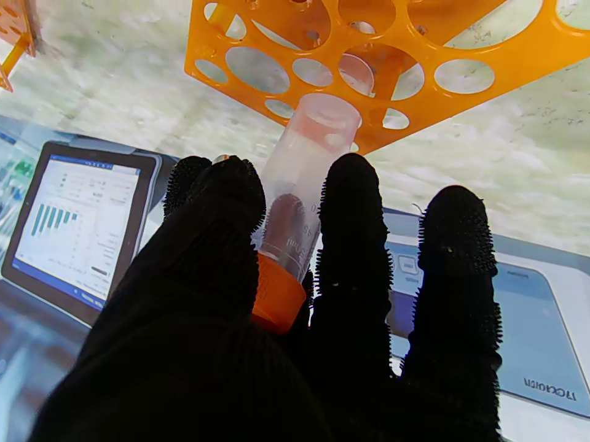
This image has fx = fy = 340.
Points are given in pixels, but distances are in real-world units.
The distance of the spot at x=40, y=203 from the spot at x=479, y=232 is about 96.6cm.
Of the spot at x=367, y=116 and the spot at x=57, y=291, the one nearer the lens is the spot at x=367, y=116.
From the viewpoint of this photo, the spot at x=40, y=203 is 78.0cm away.
